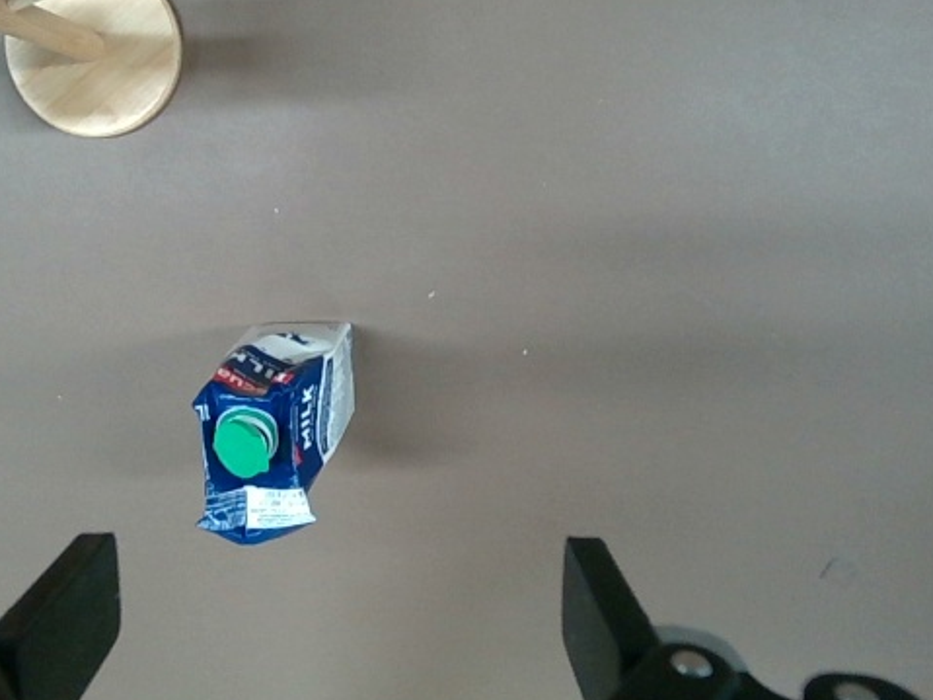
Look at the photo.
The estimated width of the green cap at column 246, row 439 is 3.2 cm.
